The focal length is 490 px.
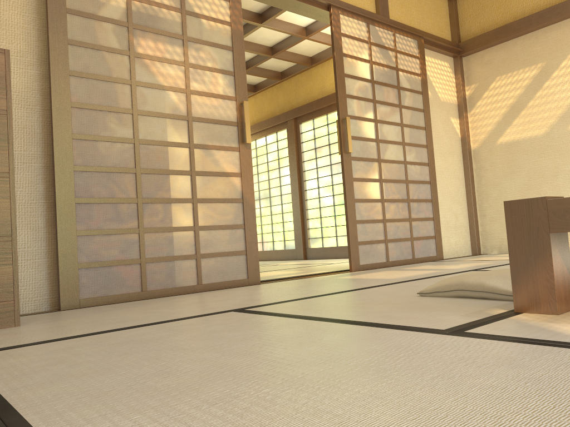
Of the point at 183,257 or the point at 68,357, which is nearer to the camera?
the point at 68,357

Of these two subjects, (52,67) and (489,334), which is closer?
(489,334)

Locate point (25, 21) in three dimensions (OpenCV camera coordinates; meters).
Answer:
(-1.44, -1.07, 2.74)

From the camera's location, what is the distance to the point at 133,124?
9.77 ft

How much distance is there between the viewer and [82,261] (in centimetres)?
272

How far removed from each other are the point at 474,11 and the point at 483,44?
440 millimetres

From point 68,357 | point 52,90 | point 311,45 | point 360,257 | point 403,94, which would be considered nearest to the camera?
point 68,357

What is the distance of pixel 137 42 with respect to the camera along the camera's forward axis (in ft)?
10.0

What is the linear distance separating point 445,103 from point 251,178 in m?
2.89

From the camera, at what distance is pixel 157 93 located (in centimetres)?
310

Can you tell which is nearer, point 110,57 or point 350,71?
point 110,57

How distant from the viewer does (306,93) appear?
7.57m

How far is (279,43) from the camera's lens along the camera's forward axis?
6.77m

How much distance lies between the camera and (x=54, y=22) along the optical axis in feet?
8.97

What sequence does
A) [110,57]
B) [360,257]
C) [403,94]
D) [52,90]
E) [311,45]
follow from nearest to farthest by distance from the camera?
1. [52,90]
2. [110,57]
3. [360,257]
4. [403,94]
5. [311,45]

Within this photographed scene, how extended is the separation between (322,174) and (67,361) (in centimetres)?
626

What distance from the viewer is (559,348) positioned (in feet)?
3.44

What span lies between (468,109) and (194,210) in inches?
146

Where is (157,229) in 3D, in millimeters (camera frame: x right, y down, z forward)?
(-779, 97, 3010)

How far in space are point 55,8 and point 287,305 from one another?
82.7 inches

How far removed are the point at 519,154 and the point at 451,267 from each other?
211 centimetres

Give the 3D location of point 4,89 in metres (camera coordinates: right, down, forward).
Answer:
(-1.20, -0.53, 2.11)

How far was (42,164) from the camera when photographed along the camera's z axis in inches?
108
